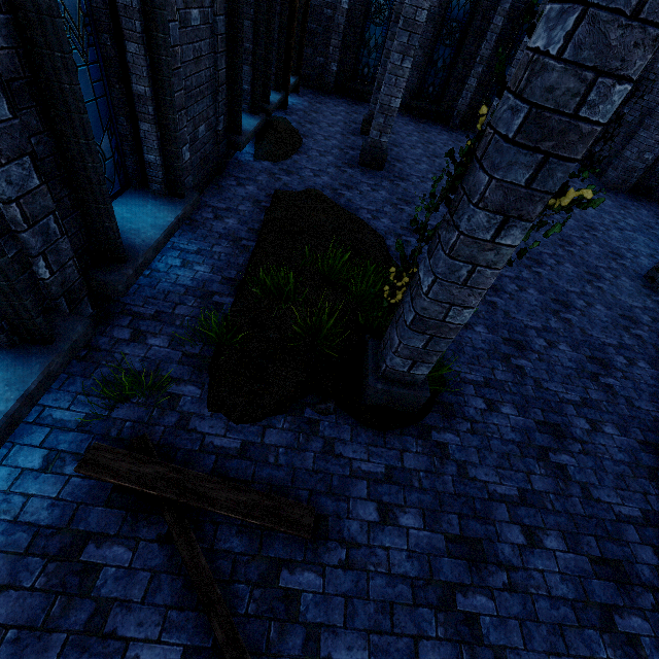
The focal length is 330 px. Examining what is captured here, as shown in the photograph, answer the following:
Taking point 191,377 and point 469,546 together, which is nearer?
point 469,546

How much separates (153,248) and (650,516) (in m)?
6.64

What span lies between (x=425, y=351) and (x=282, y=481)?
185 cm

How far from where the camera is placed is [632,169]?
13070mm

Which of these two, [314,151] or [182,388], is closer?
[182,388]

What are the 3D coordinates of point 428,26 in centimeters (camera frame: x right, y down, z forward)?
(397, -1212, 1316)

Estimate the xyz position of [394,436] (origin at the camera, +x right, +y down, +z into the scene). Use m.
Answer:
(0.74, 1.20, 3.72)

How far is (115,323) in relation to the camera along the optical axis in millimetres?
3953

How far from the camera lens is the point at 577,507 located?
3.59 meters

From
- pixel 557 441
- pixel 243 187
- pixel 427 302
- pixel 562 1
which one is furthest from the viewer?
pixel 243 187

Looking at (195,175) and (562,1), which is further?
(195,175)

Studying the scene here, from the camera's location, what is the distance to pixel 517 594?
290 cm

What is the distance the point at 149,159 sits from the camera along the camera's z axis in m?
4.50

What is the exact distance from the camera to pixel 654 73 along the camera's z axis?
42.6 ft

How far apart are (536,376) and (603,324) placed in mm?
2681

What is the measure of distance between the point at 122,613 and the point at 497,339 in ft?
17.9

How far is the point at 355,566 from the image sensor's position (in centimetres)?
279

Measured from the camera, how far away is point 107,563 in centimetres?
247

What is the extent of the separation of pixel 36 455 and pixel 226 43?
7.20 m

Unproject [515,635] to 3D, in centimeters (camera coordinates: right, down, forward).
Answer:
(152, 251, 270)

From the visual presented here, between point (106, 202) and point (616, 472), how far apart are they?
6.49 m

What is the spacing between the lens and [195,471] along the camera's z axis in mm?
3033

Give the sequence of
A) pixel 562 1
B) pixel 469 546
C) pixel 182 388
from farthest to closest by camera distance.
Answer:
pixel 182 388, pixel 469 546, pixel 562 1
